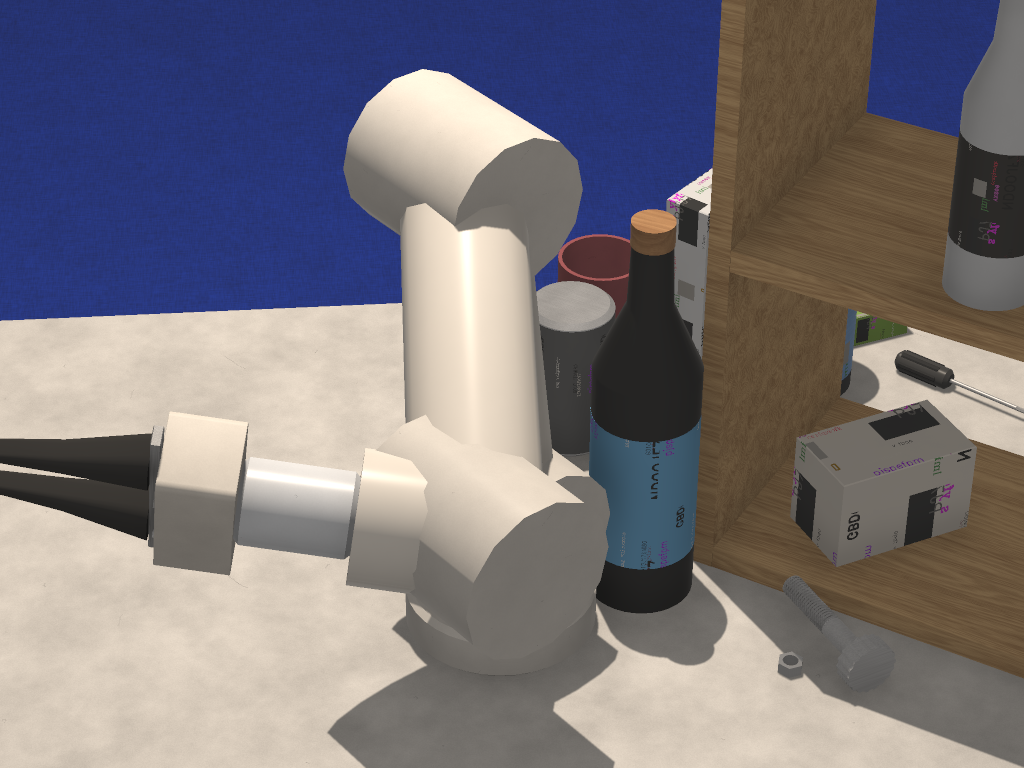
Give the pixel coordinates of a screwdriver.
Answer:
(937, 374)

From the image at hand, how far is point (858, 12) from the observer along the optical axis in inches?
72.18

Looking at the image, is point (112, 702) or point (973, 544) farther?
point (973, 544)

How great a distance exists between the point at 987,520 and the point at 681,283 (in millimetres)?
296

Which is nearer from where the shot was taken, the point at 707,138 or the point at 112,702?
the point at 112,702

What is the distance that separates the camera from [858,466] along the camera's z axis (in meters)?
1.859

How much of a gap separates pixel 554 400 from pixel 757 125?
339 mm

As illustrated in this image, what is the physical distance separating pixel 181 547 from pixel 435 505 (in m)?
0.150

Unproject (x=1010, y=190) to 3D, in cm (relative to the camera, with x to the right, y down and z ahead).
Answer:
(31.0, -12.1, 164.5)

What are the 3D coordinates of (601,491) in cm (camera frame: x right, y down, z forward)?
(6.0, 7.2, 177.7)

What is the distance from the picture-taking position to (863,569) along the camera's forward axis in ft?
6.169

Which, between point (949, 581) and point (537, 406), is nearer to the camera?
point (537, 406)

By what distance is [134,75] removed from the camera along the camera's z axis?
4056 mm

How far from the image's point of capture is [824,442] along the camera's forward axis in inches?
74.09

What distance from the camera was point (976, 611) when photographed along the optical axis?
1843 millimetres

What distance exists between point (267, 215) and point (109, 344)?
1594 mm

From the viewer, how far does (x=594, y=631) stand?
1849mm

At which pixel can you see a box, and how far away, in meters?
(882, 482), 1.855 meters

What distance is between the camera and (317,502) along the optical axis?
1473 mm
